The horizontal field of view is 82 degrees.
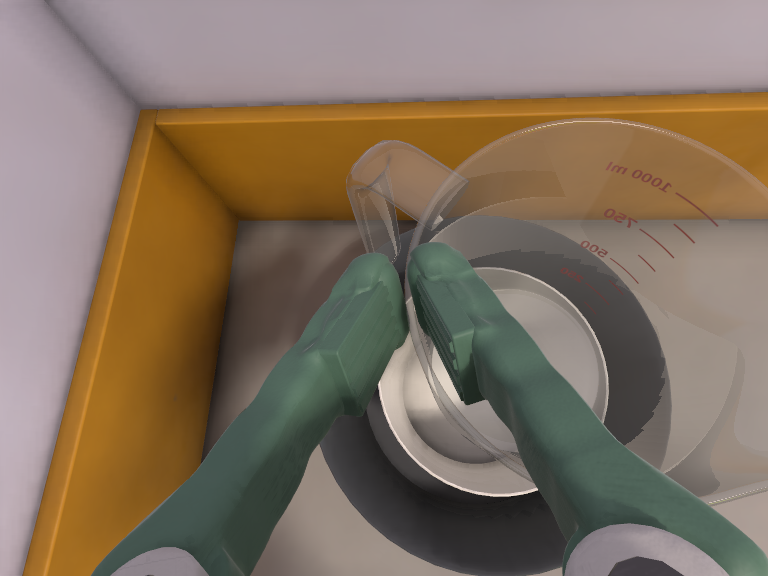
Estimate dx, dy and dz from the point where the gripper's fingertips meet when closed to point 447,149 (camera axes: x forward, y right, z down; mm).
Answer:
(219, 43, -111)

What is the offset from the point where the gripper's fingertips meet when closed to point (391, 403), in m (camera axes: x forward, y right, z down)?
(0.192, -0.002, 0.085)

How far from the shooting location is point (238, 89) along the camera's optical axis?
0.322 meters

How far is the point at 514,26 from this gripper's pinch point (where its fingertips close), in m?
0.212

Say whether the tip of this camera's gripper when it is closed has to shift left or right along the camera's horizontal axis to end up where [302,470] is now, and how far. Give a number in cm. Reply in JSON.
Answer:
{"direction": "left", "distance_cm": 2.5}

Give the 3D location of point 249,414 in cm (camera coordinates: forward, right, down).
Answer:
(9.1, -2.7, 2.6)

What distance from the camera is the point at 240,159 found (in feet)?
1.246

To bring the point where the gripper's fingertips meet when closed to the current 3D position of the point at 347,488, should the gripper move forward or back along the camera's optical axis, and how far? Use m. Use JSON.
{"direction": "forward", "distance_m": 0.166}

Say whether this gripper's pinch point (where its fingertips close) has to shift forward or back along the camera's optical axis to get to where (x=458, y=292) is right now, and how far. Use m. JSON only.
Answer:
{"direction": "back", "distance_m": 0.028}

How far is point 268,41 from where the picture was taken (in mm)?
280

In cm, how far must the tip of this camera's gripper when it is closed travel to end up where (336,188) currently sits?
30.3

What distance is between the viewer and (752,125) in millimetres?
313

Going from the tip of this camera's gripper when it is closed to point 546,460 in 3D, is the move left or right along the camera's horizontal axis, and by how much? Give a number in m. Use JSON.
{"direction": "right", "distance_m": 0.018}

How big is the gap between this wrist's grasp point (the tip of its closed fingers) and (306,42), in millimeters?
219

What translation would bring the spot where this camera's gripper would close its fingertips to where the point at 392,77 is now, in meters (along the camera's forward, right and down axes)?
(0.169, -0.002, -0.145)

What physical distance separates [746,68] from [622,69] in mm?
77

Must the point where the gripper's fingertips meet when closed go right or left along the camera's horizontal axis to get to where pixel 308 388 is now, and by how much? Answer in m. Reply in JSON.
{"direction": "left", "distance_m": 0.024}

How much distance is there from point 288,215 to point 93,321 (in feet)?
0.747

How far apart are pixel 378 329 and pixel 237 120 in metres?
0.279

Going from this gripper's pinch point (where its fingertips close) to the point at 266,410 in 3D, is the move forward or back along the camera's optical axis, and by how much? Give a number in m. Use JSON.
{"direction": "back", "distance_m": 0.045}
